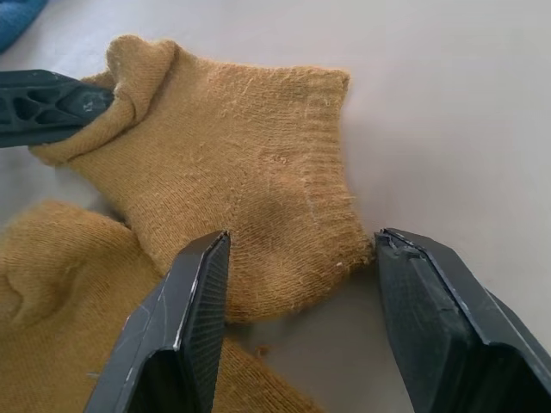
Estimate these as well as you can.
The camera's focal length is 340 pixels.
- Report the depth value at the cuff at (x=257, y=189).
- Approx. 11.1cm
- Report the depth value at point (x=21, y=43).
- Approx. 22.6cm
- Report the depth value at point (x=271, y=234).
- Approx. 10.5cm
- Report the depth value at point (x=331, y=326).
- Approx. 9.3cm
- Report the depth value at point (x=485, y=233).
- Approx. 9.6cm
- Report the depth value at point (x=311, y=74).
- Approx. 12.4cm
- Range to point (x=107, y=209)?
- Approx. 13.7cm
